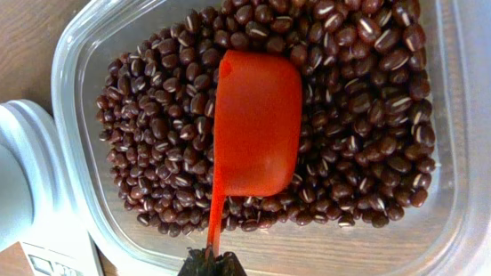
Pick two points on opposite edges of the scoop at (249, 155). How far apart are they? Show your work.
Physical size ≈ 2.8 cm
Opposite edges: (214, 152), (296, 159)
Size in pixels = √((296 − 214)² + (159 − 152)²) = 82 px
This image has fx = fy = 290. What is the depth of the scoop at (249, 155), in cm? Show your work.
Depth = focal length × physical size / size in pixels = 290 × 2.8 / 82 = 9.9 cm
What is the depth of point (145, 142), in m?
0.138
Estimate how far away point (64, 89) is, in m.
0.134
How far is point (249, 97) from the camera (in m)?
0.094
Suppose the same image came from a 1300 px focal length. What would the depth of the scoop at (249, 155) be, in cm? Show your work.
Depth = focal length × physical size / size in pixels = 1300 × 2.8 / 82 = 44.4 cm
